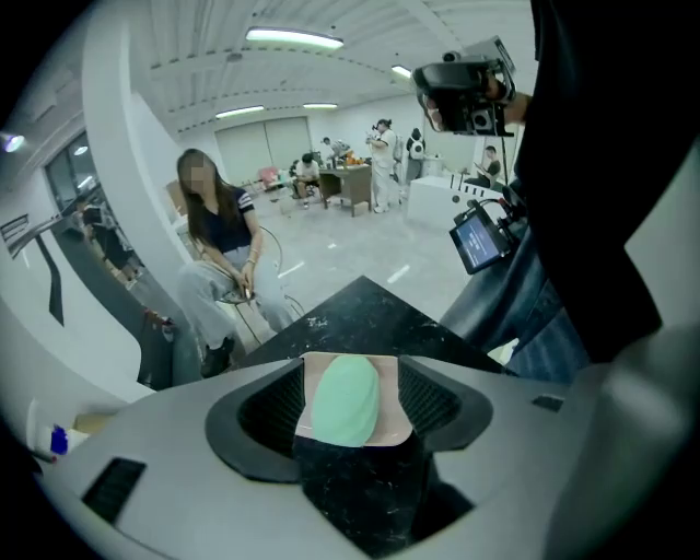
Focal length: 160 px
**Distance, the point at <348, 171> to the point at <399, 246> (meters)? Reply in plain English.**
About 1.40 metres, straight-line.

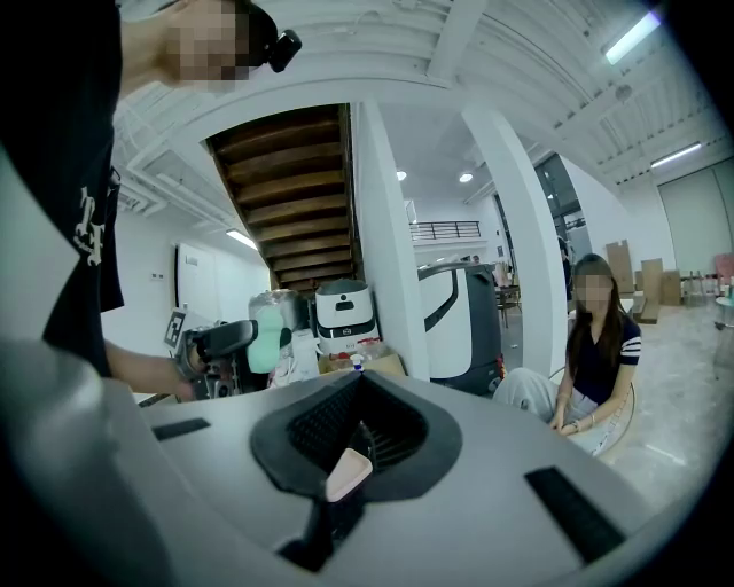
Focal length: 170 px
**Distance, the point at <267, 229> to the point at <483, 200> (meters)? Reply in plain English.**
About 8.64 metres, straight-line.

